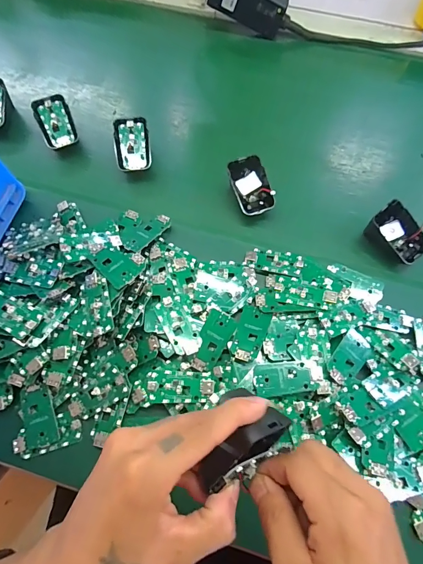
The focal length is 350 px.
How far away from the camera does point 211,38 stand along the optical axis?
24.53 inches

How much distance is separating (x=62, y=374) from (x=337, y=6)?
760 millimetres

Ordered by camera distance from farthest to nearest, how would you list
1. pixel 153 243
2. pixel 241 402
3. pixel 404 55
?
pixel 404 55 → pixel 153 243 → pixel 241 402

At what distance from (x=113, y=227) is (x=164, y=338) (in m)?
0.15

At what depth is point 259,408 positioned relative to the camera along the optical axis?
8.27 inches

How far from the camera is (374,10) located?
649 millimetres

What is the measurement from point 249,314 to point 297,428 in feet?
0.40

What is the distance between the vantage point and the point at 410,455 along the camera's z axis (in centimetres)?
31.9

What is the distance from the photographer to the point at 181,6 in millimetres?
616

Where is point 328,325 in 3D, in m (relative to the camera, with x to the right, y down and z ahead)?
(0.120, 0.045, 0.357)

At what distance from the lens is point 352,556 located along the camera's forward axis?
0.16 meters

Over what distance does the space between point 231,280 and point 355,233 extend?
17.1 centimetres

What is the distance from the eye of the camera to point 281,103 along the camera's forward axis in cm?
58.2

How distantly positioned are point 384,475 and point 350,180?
13.83 inches

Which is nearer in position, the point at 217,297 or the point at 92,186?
the point at 217,297

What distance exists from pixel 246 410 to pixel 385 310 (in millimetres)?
245

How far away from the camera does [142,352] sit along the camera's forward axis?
35.8 centimetres

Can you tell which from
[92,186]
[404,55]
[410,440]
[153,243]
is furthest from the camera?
[404,55]

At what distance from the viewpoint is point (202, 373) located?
1.144ft

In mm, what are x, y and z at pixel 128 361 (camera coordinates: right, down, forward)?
(-82, 80, 347)

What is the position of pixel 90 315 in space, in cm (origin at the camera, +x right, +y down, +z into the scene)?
(-12.0, 3.4, 35.0)

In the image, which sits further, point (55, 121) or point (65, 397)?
point (55, 121)

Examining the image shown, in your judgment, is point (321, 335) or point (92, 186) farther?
point (92, 186)
